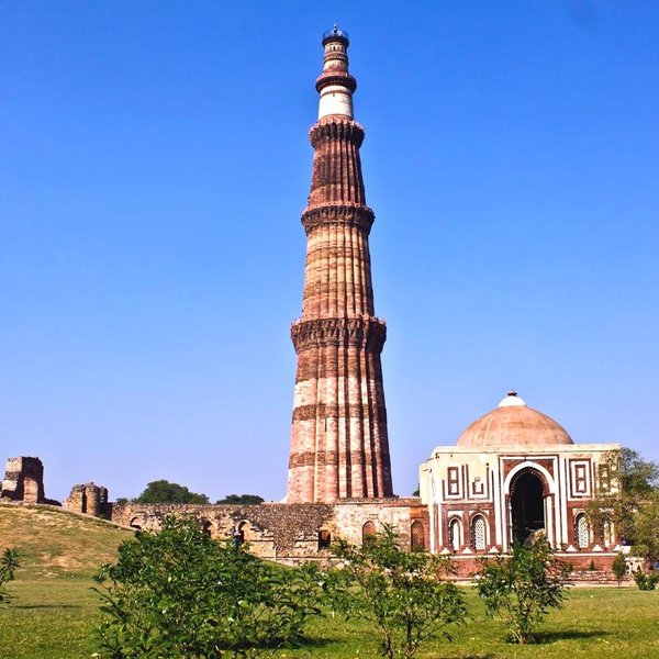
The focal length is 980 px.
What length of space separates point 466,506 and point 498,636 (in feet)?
81.3

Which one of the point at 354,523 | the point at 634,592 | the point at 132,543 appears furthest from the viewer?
the point at 354,523

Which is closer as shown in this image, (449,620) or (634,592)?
(449,620)

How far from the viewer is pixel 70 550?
38406 millimetres

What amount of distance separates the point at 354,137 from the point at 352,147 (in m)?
0.56

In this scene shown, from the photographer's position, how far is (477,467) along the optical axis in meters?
42.2

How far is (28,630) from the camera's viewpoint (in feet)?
56.7

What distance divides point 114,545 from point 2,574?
20476 mm

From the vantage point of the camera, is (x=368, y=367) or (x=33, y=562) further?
(x=368, y=367)

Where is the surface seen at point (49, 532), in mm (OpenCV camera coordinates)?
(-11746, 8516, 41344)

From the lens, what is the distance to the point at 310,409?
5053cm

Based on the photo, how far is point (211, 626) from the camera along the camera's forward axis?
9125 millimetres

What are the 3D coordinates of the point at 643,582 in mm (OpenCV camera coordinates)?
(10319, 8331, 32375)

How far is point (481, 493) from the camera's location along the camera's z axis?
1655 inches

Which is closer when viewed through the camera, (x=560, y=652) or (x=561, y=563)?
(x=560, y=652)

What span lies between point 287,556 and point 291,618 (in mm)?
38576

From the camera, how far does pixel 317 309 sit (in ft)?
170

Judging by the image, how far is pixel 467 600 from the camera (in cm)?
2742

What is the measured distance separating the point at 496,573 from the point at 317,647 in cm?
326

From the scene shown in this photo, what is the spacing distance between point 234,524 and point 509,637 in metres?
32.4

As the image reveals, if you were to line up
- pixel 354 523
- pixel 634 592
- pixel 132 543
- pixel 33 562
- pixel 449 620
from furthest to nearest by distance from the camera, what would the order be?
pixel 354 523
pixel 33 562
pixel 634 592
pixel 132 543
pixel 449 620

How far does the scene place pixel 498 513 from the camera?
4184 centimetres

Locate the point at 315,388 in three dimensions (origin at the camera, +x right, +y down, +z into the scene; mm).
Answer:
(-709, 3033, 50781)
